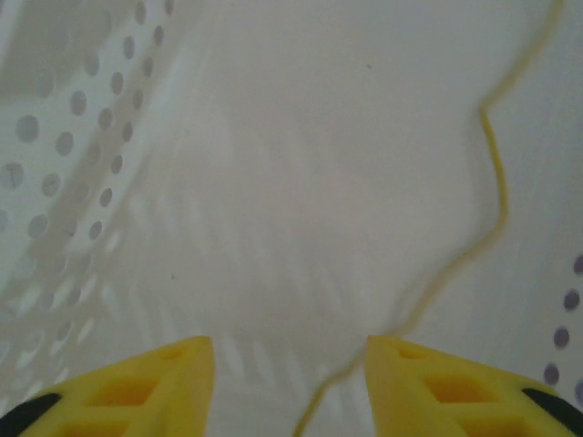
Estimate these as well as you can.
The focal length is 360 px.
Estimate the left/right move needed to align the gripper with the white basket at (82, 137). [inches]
Left 2.9 in
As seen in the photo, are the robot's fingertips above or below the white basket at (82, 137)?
Below
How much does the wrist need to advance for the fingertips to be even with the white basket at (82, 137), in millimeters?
Around 60 mm
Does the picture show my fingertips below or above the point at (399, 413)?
Above
